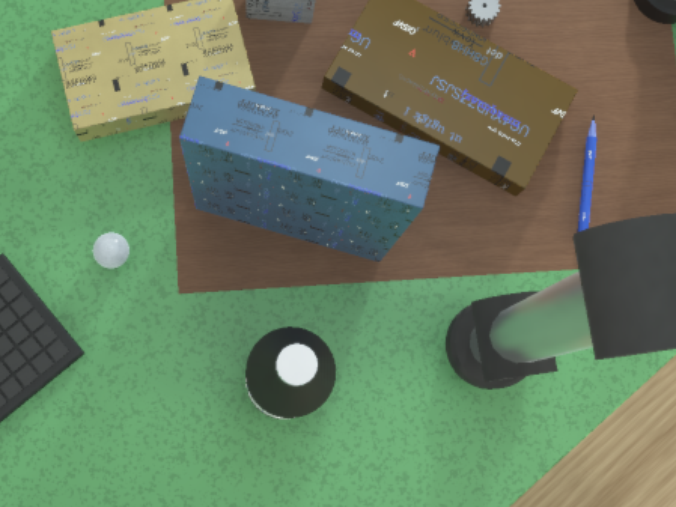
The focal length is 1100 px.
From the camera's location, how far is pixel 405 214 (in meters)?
0.89

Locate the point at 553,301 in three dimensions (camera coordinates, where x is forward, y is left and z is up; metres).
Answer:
(0.755, -0.147, -0.033)

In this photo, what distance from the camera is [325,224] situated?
1.02 m

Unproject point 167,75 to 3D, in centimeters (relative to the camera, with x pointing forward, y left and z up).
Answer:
(109.2, 17.1, 17.8)

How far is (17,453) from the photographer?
1071 millimetres

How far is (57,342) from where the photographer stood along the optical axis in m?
1.07

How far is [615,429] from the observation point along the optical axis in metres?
1.85

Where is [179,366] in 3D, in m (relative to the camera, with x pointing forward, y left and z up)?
(1.097, 0.158, -0.113)

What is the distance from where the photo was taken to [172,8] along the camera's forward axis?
3.619 ft

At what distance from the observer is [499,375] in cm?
98.8

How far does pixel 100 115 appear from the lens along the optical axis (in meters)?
1.08

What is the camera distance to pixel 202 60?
1.10 metres
